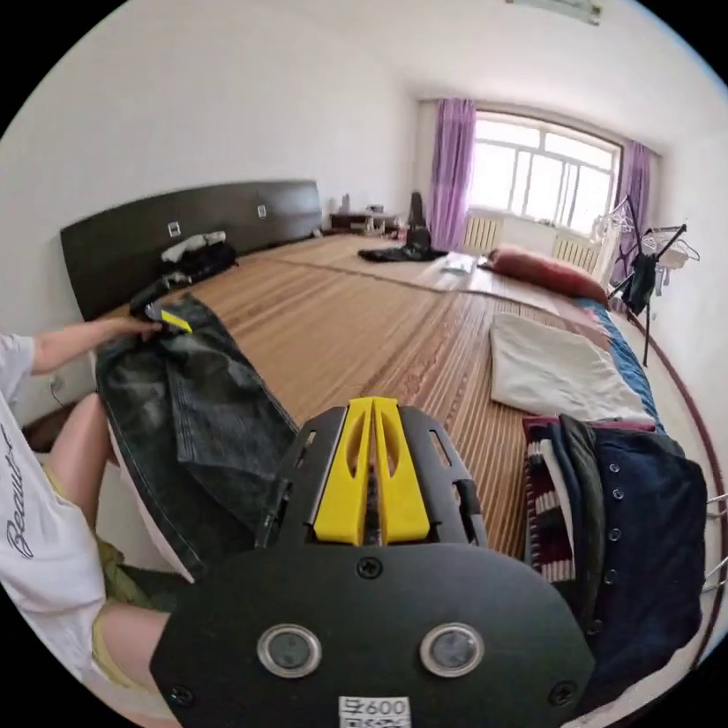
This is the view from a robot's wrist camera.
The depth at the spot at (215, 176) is 1.34 m.
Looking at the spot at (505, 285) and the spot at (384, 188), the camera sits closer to the spot at (505, 285).
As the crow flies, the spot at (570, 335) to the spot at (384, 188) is 3.58 m.
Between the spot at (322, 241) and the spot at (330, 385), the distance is 1.82 m.
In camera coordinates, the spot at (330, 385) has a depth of 0.53 m.
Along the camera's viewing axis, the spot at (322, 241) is 1.96 m out.
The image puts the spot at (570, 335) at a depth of 0.58 m.
